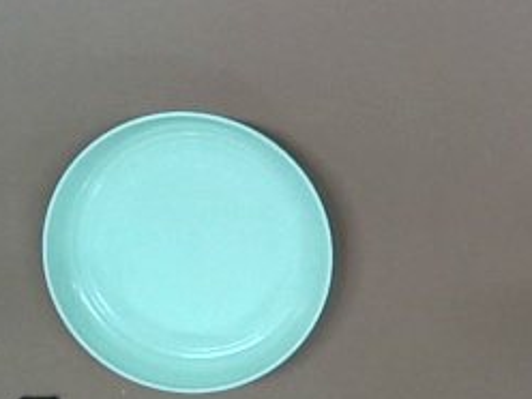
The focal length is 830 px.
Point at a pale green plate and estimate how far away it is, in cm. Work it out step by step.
Pixel: (189, 249)
Endpoints: (43, 253), (333, 253)
Size in pixels = 333 − 43 = 290 px
Physical size ≈ 19.9 cm
Depth = focal length × physical size ÷ size in pixels = 830 × 19.9 ÷ 290 = 57.0 cm
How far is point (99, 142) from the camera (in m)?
0.56
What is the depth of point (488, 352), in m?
0.60
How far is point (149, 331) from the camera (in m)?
0.59
